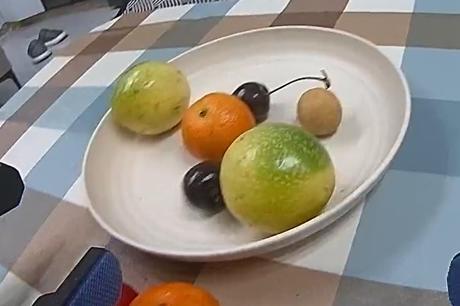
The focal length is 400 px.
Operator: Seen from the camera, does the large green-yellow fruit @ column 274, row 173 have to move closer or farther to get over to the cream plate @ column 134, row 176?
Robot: farther
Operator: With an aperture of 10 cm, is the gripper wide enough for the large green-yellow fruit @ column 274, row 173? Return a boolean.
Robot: true
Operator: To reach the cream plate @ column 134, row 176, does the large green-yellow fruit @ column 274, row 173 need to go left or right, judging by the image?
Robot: left
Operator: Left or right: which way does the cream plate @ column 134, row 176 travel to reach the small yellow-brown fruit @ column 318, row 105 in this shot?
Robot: right
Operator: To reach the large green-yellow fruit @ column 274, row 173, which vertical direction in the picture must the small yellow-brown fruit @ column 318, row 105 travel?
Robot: down
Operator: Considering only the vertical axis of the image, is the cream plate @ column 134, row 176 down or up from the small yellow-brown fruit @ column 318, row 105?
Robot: down
